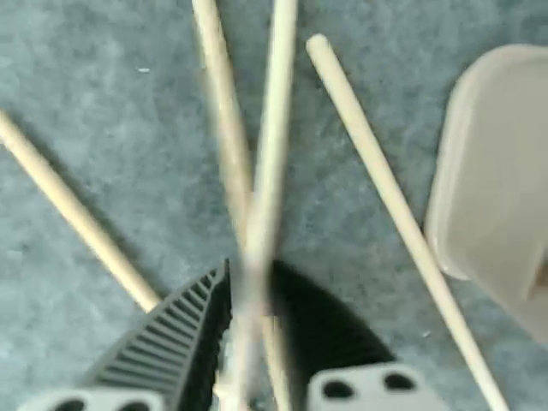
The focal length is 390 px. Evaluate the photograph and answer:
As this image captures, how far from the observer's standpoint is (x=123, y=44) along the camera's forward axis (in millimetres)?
104

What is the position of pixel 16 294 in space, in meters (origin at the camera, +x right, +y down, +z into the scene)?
(-0.083, 0.029, 0.125)

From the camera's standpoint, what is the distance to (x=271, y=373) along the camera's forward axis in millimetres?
140

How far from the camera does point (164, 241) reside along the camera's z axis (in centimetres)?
12.2

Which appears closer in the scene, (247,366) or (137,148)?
(137,148)

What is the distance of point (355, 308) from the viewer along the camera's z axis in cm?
13.4

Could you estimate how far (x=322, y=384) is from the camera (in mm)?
73

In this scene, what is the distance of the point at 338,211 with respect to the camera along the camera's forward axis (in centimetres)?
12.2

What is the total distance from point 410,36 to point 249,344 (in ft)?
0.354

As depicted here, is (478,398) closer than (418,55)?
No

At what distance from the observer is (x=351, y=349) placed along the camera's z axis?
0.282 ft

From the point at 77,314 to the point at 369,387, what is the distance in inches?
3.94

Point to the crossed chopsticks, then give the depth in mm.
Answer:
(255, 206), 120 mm

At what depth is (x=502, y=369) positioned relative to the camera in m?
0.146

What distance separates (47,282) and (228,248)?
5.9 centimetres

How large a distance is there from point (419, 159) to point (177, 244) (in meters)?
0.080

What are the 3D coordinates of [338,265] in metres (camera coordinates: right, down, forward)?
(0.022, 0.019, 0.128)

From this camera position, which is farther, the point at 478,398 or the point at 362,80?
the point at 478,398
